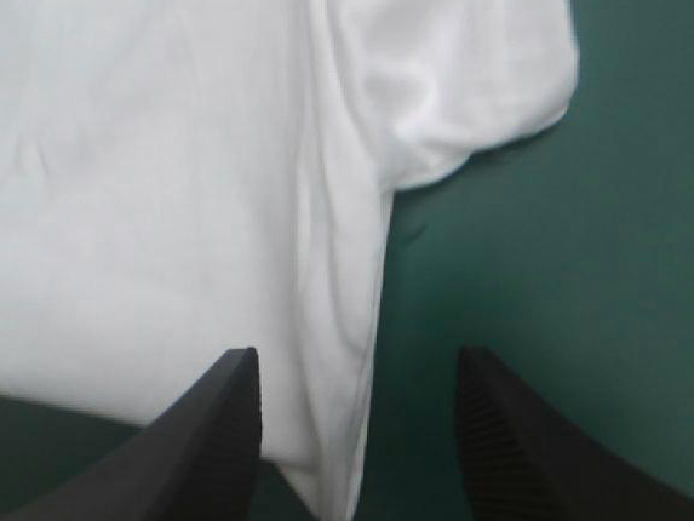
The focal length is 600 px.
depth at the T-shirt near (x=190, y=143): 0.172 m
TCP correction for the T-shirt: left: 0.046 m, up: 0.037 m
